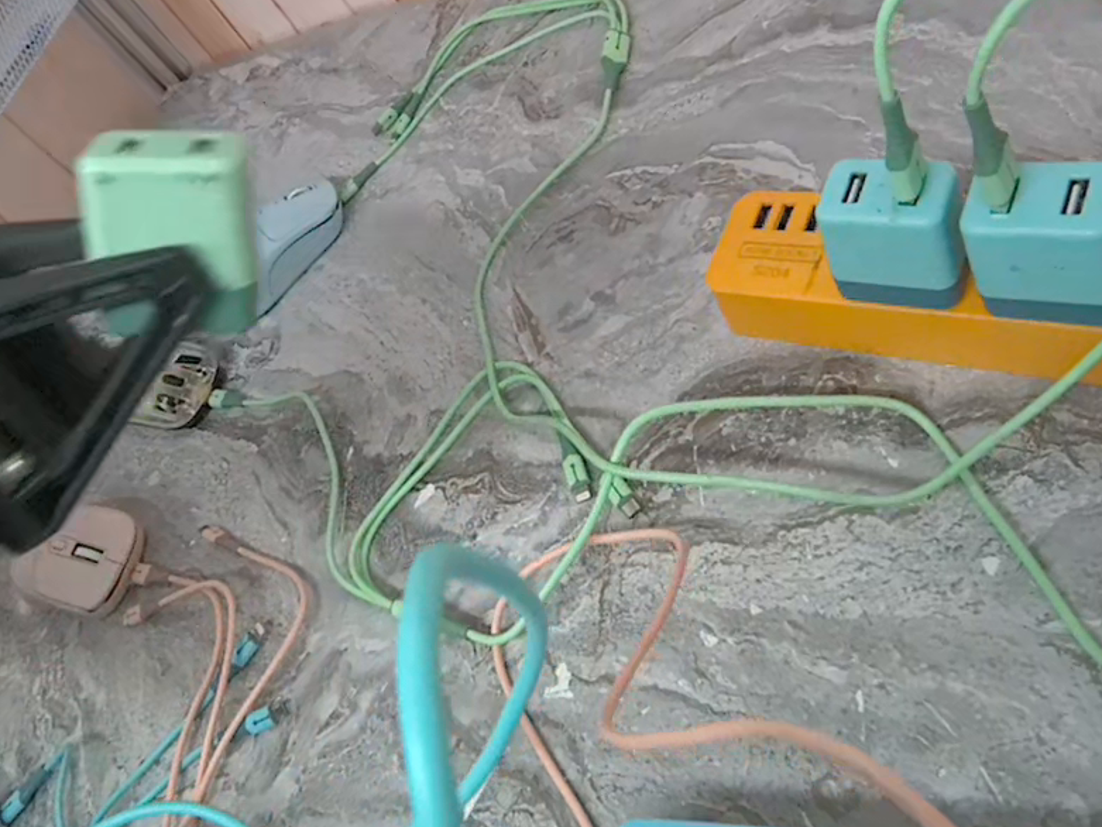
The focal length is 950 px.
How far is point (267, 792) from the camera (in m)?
0.422
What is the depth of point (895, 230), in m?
0.306
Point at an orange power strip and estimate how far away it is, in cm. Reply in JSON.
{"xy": [775, 285], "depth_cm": 37.2}
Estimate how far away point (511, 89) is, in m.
0.598
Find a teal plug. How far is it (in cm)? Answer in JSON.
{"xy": [1057, 250], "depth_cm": 27.7}
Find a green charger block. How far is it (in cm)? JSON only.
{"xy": [164, 185], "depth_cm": 22.8}
